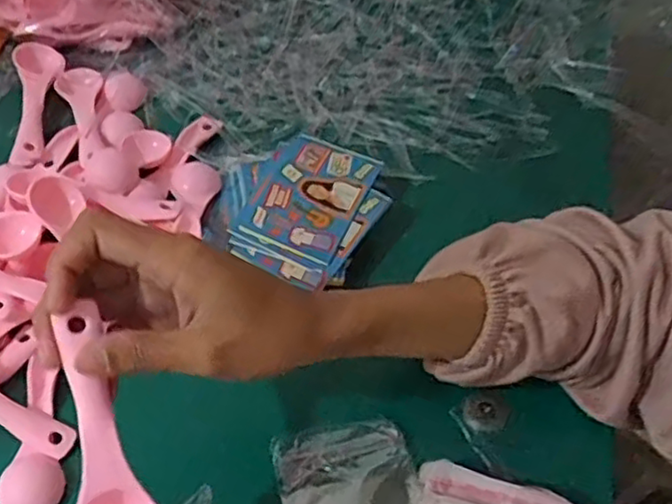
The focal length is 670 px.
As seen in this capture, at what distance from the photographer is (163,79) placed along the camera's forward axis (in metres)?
0.530

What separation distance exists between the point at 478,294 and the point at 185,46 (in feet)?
1.130

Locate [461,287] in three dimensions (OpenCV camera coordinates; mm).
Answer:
(58, 19, 335)

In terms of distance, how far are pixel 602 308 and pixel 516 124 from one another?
207mm

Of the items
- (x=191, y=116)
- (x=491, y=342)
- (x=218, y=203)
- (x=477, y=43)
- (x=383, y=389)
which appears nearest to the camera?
(x=491, y=342)

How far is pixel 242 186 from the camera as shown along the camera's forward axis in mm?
459

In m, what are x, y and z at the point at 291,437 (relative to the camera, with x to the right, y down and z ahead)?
(-0.025, 0.104, 0.366)

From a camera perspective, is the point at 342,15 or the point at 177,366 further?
the point at 342,15

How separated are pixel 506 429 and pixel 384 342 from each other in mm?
106

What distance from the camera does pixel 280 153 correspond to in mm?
456

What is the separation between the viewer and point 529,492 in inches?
13.41

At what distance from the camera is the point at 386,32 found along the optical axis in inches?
22.38

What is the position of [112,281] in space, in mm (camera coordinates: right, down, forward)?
(-95, 12, 273)

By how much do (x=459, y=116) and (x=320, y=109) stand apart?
10.0cm

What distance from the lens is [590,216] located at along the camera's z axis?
0.386m

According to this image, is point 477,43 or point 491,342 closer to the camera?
point 491,342

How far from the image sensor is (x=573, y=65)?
0.547 metres

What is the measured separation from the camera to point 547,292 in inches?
13.17

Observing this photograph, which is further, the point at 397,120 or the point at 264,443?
the point at 397,120

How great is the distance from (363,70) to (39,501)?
39.3 centimetres

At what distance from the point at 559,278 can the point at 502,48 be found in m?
0.273

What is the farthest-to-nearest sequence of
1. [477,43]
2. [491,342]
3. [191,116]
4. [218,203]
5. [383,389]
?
1. [477,43]
2. [191,116]
3. [218,203]
4. [383,389]
5. [491,342]

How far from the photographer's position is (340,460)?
361 mm
